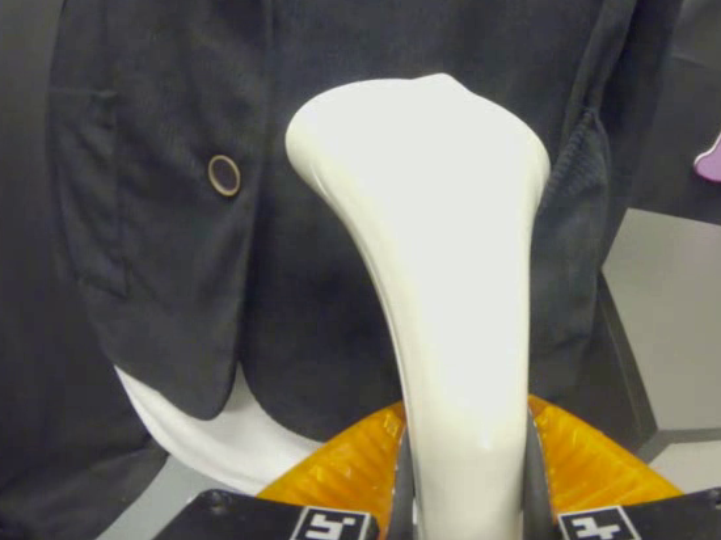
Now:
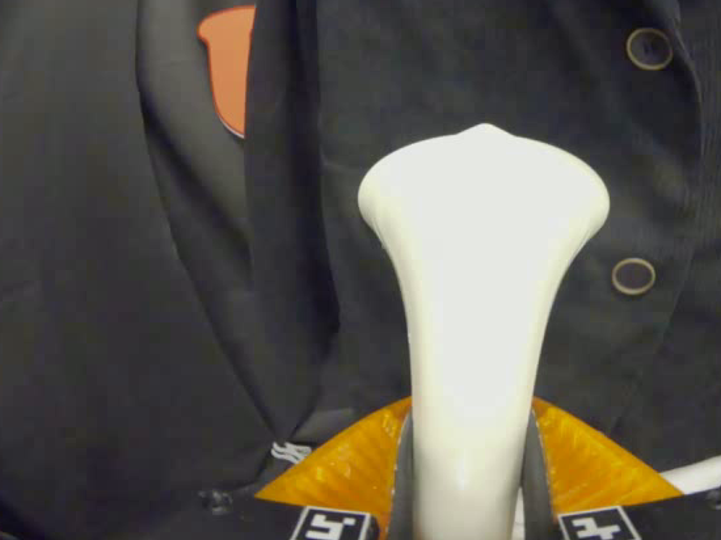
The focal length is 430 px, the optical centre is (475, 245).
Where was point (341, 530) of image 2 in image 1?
on the gripper
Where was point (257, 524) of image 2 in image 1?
on the gripper
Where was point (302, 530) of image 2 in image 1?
on the gripper
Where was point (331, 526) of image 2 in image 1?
on the gripper
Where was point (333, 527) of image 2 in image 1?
on the gripper
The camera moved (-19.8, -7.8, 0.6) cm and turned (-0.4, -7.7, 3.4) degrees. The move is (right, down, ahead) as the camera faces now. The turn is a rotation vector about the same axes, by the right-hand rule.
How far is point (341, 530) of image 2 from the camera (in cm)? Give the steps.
In image 1: it moves with the camera, so can't triangulate
Estimated depth ≈ 6.3 cm
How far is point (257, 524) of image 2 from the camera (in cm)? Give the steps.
In image 1: it moves with the camera, so can't triangulate
Estimated depth ≈ 5.9 cm
